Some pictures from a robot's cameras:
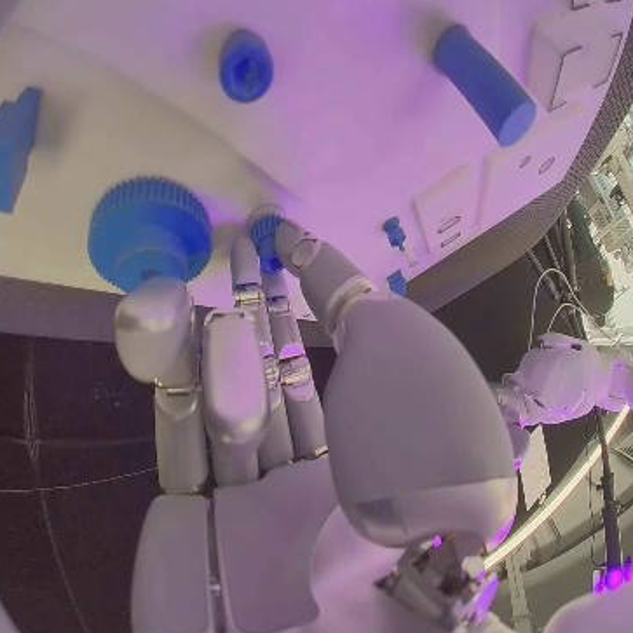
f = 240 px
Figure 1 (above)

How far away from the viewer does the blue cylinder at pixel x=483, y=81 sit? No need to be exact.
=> It's 2 inches away.
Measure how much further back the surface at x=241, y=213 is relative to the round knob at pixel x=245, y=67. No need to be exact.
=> by 3 inches
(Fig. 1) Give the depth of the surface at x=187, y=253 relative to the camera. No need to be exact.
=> It's roughly 4 inches from the lens.
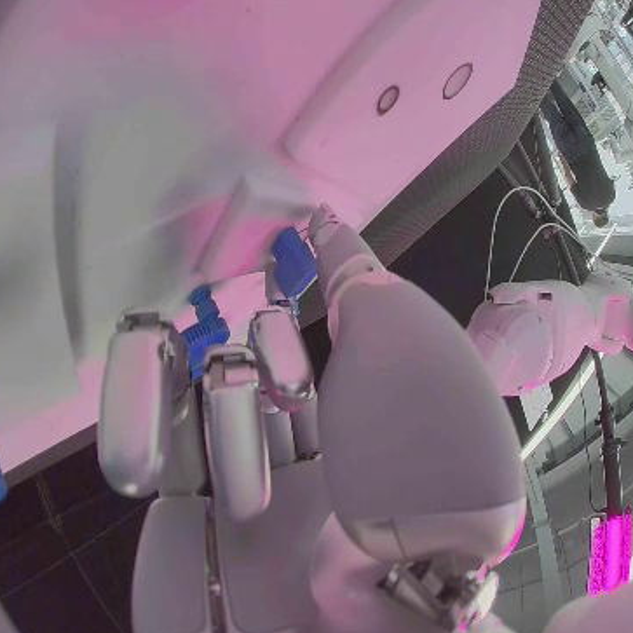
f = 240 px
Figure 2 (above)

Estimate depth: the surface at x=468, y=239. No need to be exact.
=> Looks like 29 inches.
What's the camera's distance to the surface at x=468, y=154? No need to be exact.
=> 9 inches or so.
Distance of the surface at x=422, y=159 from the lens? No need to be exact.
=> Depth: 6 inches.
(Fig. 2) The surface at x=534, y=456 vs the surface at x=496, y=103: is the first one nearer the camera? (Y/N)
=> N
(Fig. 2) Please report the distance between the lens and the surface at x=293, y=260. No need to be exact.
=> About 5 inches from the camera.
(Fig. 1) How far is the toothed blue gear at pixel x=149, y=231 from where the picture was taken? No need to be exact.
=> Roughly 3 inches.
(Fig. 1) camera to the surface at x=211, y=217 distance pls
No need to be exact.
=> Maybe 4 inches.
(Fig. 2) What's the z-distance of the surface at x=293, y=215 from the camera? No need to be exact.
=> Looks like 5 inches.
